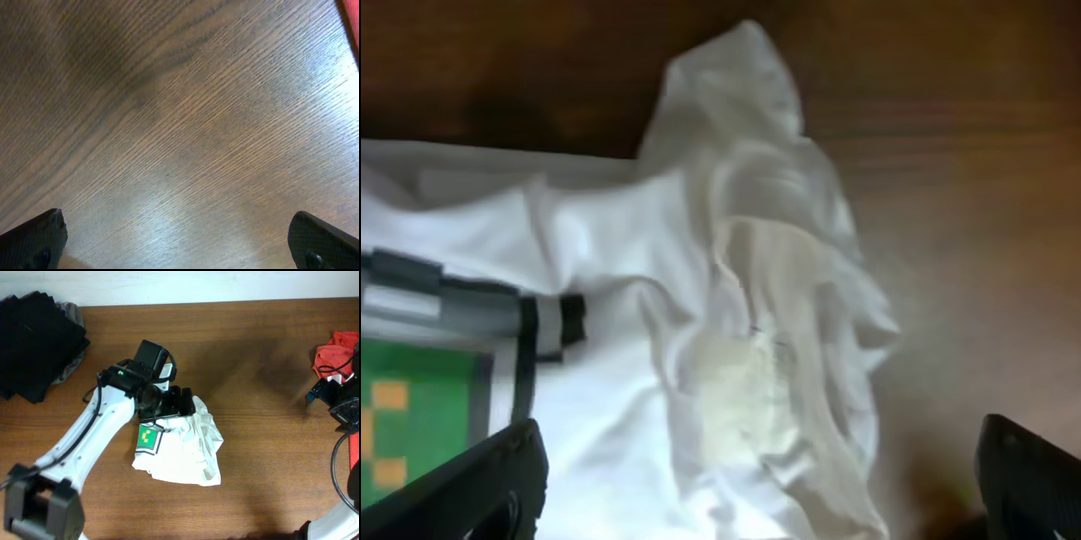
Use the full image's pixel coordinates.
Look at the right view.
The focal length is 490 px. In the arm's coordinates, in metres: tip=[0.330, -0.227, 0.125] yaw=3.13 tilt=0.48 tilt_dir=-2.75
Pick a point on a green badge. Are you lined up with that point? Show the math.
Green badge: pixel (374, 405)
Going straight down, the gripper lands at: (635, 281)
Gap right in the picture ≈ -0.091 m
Gap up in the picture ≈ -0.031 m
Picture right, in the arm's axes = (cos(yaw), sin(yaw)) = (cos(3.13), sin(3.13)) = (-1.000, 0.012)
Picture up, in the arm's axes = (-sin(yaw), cos(yaw)) = (-0.012, -1.000)
Move = gap right × picture right + gap up × picture up = -0.091 × (-1.000, 0.012) + (-0.031) × (-0.012, -1.000) = (0.091, 0.030) m
Goal = tip + move = (0.330, -0.227) + (0.091, 0.030) = (0.421, -0.197) m
Distance to move = √(0.091² + 0.030²) = 0.096 m
Lined up (within 0.02 m)? 0.096 ≥ 0.02, so no
